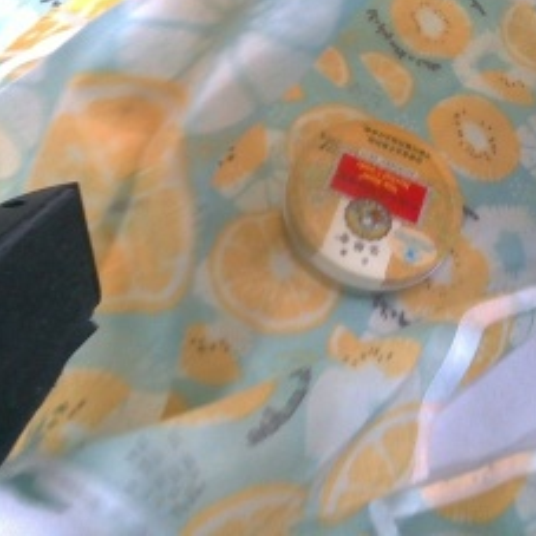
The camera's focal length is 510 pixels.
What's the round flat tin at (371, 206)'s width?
0.070 m, roughly.
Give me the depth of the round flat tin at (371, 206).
Its depth is about 0.196 m.
